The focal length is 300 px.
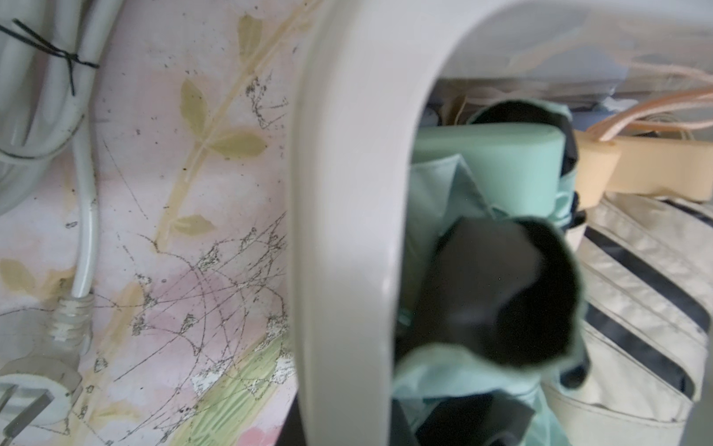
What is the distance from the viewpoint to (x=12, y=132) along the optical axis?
4.04 inches

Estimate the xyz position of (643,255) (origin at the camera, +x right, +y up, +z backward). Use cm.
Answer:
(11.8, -1.2, -12.9)

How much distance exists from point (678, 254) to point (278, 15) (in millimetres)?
204

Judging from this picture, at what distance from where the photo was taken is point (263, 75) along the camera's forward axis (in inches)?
6.00

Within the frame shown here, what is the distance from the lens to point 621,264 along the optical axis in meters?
0.13

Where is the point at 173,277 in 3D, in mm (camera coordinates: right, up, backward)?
(-104, -28, -167)

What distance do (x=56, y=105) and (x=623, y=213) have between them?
237 millimetres

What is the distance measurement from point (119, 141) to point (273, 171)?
0.245 feet

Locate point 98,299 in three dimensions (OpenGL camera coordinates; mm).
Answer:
(-138, -38, -157)

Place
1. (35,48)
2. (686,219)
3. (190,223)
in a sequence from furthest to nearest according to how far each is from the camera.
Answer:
(190,223) > (686,219) > (35,48)

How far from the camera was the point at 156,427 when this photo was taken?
191 mm

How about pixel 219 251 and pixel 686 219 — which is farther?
pixel 219 251

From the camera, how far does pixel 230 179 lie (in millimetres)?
162

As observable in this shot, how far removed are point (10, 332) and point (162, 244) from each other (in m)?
0.08

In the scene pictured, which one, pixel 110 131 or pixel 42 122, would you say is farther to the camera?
pixel 110 131

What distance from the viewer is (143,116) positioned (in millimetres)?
139

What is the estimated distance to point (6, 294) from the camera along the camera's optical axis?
0.462 feet

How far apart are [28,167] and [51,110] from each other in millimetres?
26

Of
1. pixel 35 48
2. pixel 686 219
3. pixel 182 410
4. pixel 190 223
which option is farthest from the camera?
pixel 182 410

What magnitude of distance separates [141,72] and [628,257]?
0.23 m

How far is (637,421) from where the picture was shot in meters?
0.13

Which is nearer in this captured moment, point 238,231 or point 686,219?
point 686,219

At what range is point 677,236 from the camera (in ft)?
0.41
